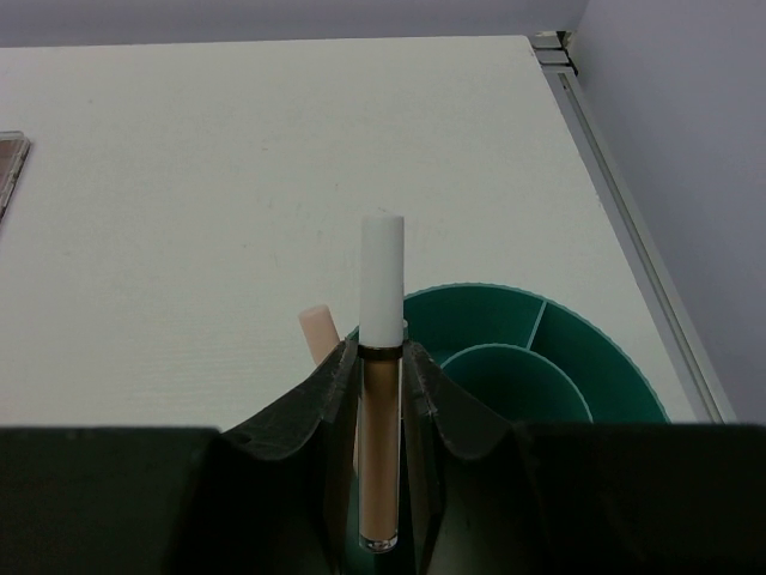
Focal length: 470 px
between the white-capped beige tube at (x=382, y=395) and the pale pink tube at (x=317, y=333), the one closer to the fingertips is the white-capped beige tube.
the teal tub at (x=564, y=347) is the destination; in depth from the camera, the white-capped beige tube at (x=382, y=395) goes farther
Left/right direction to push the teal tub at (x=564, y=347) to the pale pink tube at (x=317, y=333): left.
